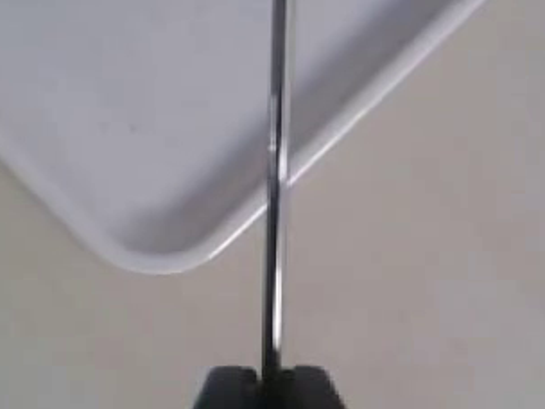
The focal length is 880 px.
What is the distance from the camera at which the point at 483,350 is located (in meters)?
0.291

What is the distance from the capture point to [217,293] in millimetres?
285

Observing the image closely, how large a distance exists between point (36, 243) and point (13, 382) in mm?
46

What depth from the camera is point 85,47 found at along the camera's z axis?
0.278m

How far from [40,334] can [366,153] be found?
120 millimetres

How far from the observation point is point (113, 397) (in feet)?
0.939

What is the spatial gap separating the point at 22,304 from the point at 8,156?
4.7 centimetres

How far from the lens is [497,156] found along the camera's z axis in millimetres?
287

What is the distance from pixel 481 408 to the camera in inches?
11.49

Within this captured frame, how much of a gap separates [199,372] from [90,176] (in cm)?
7.2

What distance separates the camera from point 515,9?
0.932 ft

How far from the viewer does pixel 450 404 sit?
11.47 inches

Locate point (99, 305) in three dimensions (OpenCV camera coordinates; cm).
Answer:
(-5.6, 3.3, 28.4)

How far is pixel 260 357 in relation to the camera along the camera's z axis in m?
0.286

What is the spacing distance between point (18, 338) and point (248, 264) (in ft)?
0.252

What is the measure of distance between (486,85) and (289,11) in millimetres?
68

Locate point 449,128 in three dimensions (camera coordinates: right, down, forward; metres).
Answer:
(0.057, -0.025, 0.285)

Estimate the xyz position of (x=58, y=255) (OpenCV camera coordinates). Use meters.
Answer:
(-0.068, 0.016, 0.282)
